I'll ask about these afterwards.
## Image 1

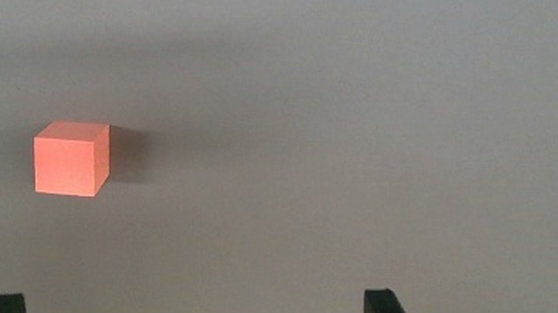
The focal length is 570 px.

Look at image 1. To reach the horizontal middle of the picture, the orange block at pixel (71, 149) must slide right.
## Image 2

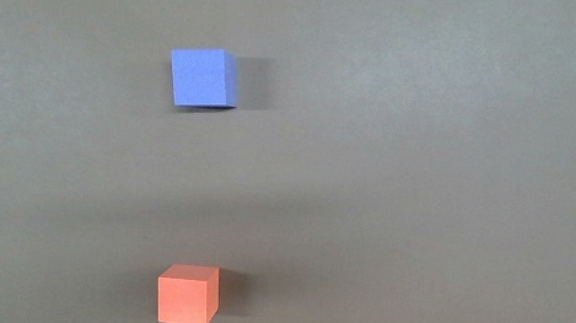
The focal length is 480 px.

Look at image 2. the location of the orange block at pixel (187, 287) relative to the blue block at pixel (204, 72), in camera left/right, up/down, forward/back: 0.036 m left, 0.244 m down and 0.062 m forward
